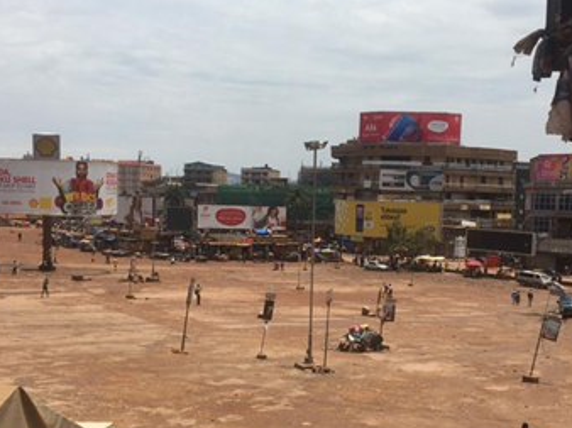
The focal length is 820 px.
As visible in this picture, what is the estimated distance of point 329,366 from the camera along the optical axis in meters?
31.7

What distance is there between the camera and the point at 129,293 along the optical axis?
5426cm

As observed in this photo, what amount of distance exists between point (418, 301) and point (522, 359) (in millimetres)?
22725

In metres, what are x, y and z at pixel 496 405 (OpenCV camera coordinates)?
(6.64, 6.03, 25.44)

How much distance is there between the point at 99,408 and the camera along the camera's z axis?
912 inches

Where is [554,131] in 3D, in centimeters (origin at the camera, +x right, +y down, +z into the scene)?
(171, -52, 522)

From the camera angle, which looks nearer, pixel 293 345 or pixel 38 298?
pixel 293 345

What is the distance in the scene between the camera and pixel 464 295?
63.1 m

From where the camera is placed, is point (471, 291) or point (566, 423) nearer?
point (566, 423)

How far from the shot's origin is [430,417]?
23498 mm

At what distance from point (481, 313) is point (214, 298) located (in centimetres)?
1752

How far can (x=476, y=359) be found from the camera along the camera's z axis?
112 ft

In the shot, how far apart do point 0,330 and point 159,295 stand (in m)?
18.7

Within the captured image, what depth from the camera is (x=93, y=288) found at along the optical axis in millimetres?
59027

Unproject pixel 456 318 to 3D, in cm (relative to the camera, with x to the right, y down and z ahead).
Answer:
(1016, 628, 4856)

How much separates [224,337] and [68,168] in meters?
42.4

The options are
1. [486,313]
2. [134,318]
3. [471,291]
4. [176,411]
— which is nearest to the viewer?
[176,411]

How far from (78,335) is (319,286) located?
102 feet

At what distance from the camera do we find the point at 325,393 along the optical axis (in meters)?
26.5

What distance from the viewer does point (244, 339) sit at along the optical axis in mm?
37968

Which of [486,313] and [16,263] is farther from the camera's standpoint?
[16,263]

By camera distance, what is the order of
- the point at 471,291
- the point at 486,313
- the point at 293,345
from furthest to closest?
the point at 471,291, the point at 486,313, the point at 293,345

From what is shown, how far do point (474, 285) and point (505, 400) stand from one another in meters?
46.3
